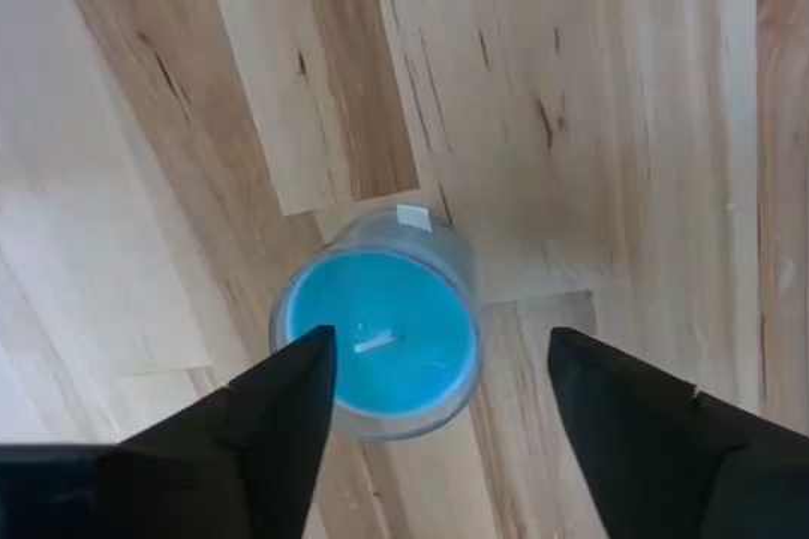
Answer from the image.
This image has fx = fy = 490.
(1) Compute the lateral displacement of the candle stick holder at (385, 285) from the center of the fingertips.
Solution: Left 1.4 cm
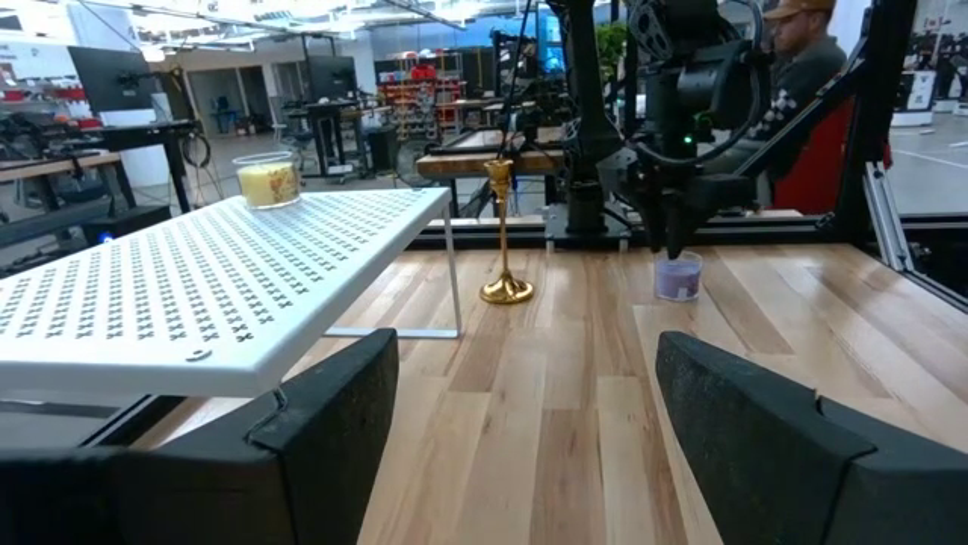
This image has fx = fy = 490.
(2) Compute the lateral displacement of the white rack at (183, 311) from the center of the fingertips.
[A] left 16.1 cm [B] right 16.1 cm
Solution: A
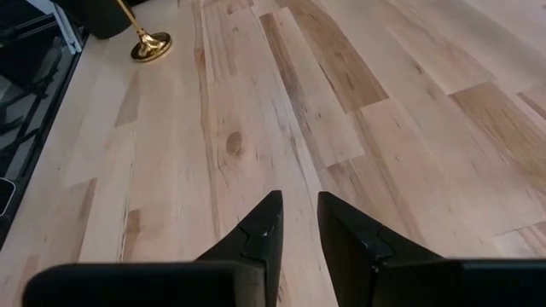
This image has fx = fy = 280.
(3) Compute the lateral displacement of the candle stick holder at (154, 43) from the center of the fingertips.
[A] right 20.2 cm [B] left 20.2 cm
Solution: B
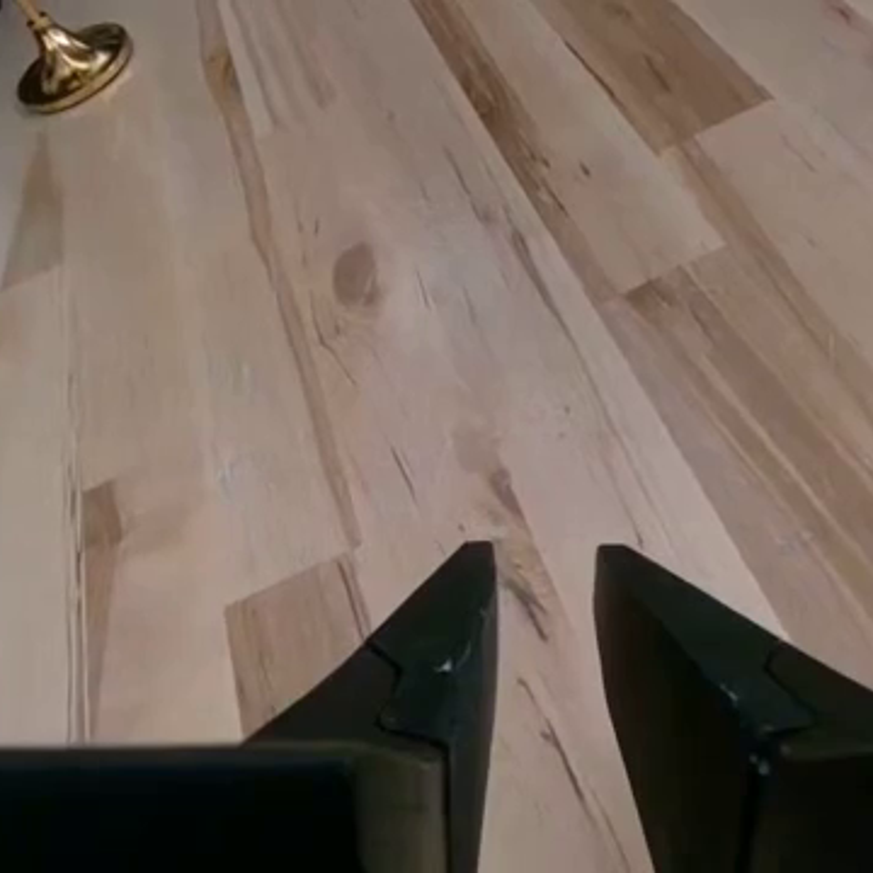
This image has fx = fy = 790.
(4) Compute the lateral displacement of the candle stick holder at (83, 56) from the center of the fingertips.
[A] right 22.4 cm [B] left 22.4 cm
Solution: B
